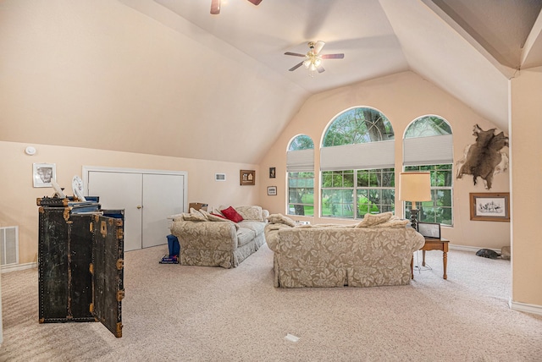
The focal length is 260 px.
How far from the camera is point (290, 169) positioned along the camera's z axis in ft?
25.1

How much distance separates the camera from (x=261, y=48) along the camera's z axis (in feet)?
14.8

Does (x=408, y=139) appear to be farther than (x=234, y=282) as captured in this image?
Yes

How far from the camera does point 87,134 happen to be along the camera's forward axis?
443 cm

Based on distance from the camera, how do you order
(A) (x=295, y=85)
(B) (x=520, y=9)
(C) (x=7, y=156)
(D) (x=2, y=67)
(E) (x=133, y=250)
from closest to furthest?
(B) (x=520, y=9)
(D) (x=2, y=67)
(C) (x=7, y=156)
(E) (x=133, y=250)
(A) (x=295, y=85)

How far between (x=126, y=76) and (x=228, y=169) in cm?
367

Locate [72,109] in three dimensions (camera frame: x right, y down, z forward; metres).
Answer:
(-3.03, -1.09, 3.97)

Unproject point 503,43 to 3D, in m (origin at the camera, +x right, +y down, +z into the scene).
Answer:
(2.34, -1.38, 2.62)

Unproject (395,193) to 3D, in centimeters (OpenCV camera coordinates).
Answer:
(284, 28, 592)

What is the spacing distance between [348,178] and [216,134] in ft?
11.5

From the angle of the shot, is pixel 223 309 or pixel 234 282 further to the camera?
pixel 234 282

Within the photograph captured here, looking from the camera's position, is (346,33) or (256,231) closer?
(346,33)

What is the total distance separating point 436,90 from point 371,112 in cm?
138

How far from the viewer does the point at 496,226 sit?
16.1 ft

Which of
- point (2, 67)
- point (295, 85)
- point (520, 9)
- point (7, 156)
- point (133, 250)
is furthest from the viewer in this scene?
point (295, 85)

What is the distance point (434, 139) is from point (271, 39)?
3.94 metres

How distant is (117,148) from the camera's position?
500cm

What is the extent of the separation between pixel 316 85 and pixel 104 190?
5182mm

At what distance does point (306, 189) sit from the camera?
24.4 feet

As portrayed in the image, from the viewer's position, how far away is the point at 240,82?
17.5 feet

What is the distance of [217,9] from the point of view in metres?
2.78

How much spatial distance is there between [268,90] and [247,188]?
119 inches

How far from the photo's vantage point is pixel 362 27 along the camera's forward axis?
3883mm
